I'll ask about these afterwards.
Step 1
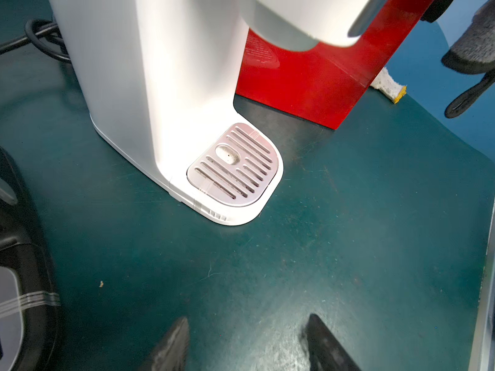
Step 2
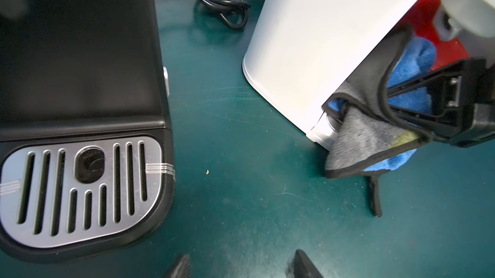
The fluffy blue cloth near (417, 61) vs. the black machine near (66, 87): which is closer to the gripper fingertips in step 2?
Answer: The black machine.
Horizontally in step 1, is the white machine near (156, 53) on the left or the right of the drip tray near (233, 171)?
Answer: Left.
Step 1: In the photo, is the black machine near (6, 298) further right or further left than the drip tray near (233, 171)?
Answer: Left.
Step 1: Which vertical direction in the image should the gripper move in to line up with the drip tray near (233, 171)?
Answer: Up.
